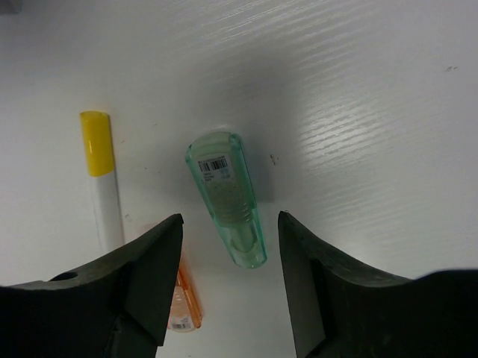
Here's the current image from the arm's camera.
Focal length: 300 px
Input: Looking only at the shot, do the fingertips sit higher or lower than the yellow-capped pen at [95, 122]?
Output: Lower
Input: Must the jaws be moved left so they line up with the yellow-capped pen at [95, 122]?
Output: Yes
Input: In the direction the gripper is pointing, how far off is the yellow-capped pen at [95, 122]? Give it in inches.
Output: 1.1 in
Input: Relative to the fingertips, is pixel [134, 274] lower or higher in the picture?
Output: Lower
